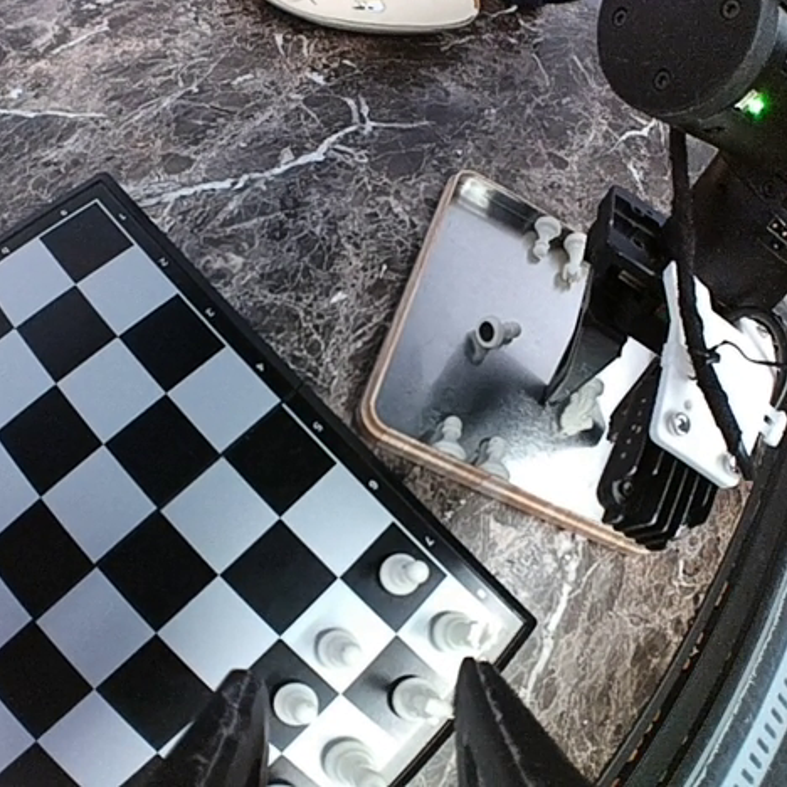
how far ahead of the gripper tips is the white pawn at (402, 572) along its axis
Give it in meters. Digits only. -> 0.102
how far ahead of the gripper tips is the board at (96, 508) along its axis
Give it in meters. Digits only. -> 0.096
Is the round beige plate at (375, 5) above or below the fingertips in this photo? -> above
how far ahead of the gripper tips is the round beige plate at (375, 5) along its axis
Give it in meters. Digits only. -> 0.375
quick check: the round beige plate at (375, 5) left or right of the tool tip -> right
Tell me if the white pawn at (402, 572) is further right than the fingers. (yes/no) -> yes
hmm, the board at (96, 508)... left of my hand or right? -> left
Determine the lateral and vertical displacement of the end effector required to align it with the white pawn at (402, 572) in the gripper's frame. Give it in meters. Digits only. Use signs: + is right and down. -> 0.017, 0.063
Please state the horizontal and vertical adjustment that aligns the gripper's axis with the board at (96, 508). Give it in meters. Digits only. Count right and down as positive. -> -0.095, 0.032
